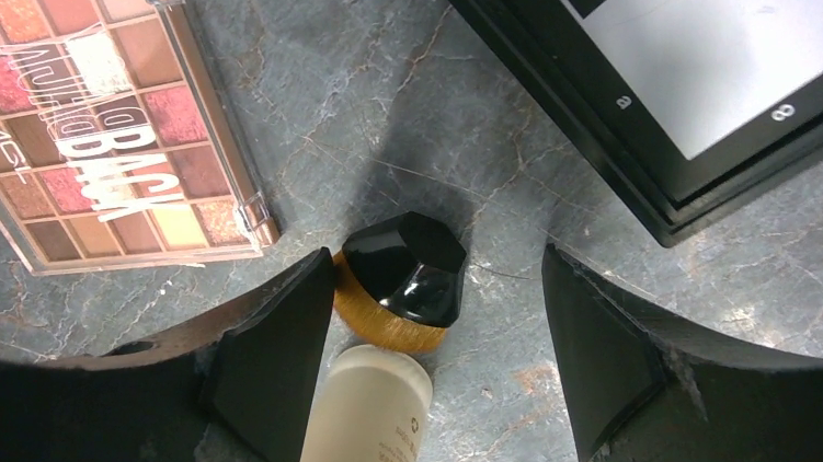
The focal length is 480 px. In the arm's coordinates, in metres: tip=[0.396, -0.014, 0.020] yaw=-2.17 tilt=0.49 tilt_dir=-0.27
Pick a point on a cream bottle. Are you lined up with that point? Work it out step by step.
Cream bottle: at (365, 429)
Where the gripper would land: (437, 259)
Offset right in the image ≈ -0.020 m
Offset up in the image ≈ -0.054 m
Image right, in the arm's axes = (cos(yaw), sin(yaw)) = (cos(-2.17), sin(-2.17)) = (-0.564, -0.826)
Image up, in the arm's axes = (-sin(yaw), cos(yaw)) = (0.826, -0.564)
Move = offset right * image right + offset up * image up = -0.020 * (-0.564, -0.826) + (-0.054) * (0.826, -0.564) = (-0.033, 0.047) m
Goal = tip + move = (0.396, -0.014) + (-0.033, 0.047) = (0.363, 0.033) m
Length of the move = sqrt((-0.033)^2 + 0.047^2) = 0.057 m
Lined up (within 0.02 m)? 0.057 >= 0.02, so no
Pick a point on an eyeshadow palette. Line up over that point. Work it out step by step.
Eyeshadow palette: at (121, 188)
Where the gripper would land: (437, 259)
Offset right in the image ≈ -0.112 m
Offset up in the image ≈ 0.014 m
Image right, in the arm's axes = (cos(yaw), sin(yaw)) = (cos(-2.17), sin(-2.17)) = (-0.564, -0.826)
Image up, in the arm's axes = (-sin(yaw), cos(yaw)) = (0.826, -0.564)
Move = offset right * image right + offset up * image up = -0.112 * (-0.564, -0.826) + 0.014 * (0.826, -0.564) = (0.075, 0.085) m
Goal = tip + move = (0.396, -0.014) + (0.075, 0.085) = (0.471, 0.071) m
Length of the move = sqrt(0.075^2 + 0.085^2) = 0.113 m
Lined up before moving (within 0.02 m)? 0.113 >= 0.02, so no
